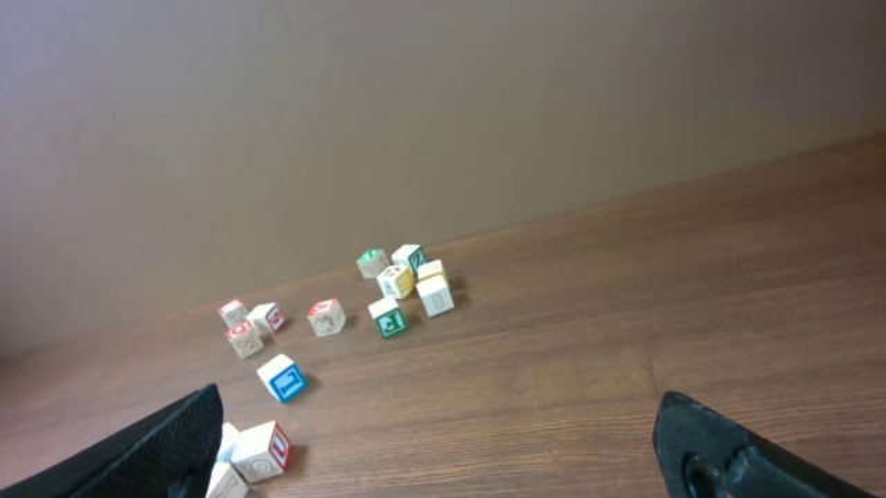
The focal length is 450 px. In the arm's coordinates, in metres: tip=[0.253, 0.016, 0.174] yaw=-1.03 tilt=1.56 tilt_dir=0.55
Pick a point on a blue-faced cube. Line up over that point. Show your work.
Blue-faced cube: at (281, 375)
Going straight down, the gripper lands: below the picture
Offset right in the picture ~ -0.213 m
Offset up in the picture ~ 0.262 m
Picture right, in the arm's axes = (cos(yaw), sin(yaw)) = (cos(-1.03), sin(-1.03)) = (0.515, -0.857)
Picture up, in the arm's axes = (-sin(yaw), cos(yaw)) = (0.857, 0.515)
Move = offset right * picture right + offset up * picture up = -0.213 * (0.515, -0.857) + 0.262 * (0.857, 0.515) = (0.115, 0.317) m
New position = tip + move = (0.253, 0.016) + (0.115, 0.317) = (0.368, 0.333) m
Distance to move = sqrt(0.115**2 + 0.317**2) = 0.337 m
Lined up to begin with (within 0.02 m)? 0.337 >= 0.02, so no
